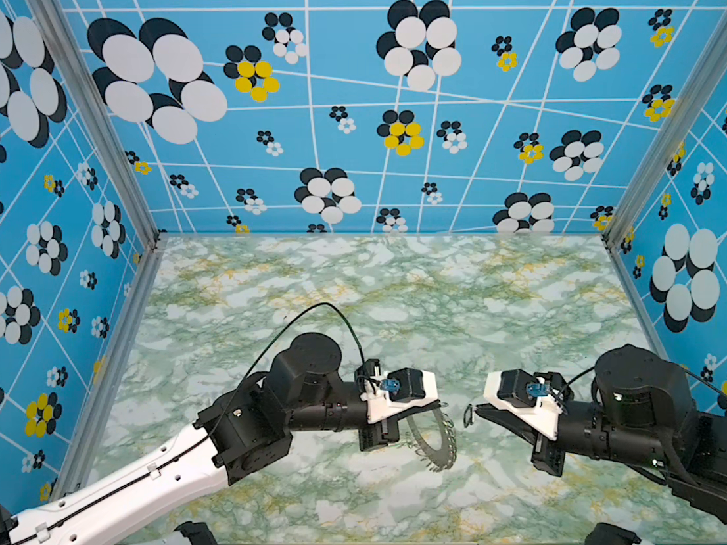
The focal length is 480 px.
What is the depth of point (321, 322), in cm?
106.5
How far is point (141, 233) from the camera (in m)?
1.220
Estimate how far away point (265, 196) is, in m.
1.183
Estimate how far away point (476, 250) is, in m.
1.194
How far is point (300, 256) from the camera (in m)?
1.185
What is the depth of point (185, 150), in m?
1.072
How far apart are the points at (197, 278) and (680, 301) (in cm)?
106.5
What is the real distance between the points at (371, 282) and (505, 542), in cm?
58.3
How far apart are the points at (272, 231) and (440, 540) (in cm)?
79.9
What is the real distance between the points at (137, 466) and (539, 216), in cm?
107.3
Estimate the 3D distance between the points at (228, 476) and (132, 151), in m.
0.841
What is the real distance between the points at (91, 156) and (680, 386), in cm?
106.9
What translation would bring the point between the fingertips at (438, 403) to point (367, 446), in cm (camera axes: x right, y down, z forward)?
-9.2, 4.0, -4.2
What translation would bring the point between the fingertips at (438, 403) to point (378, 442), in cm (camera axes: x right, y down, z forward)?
-8.1, 2.5, -7.3
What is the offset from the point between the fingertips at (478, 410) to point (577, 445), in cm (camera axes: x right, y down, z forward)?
7.7, 0.9, -10.2
